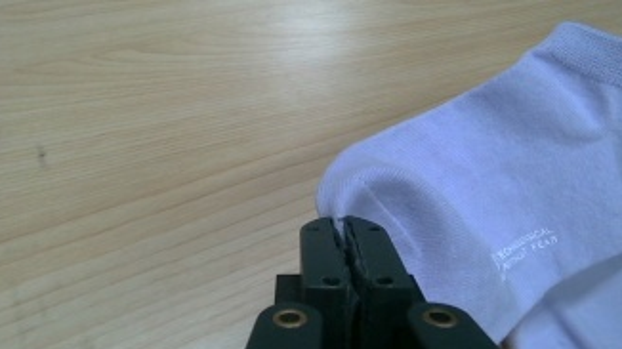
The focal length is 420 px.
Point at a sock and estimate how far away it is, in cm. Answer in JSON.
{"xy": [519, 185], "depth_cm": 16.2}
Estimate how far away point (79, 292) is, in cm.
17.1
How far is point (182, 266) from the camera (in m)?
0.183
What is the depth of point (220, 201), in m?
0.202
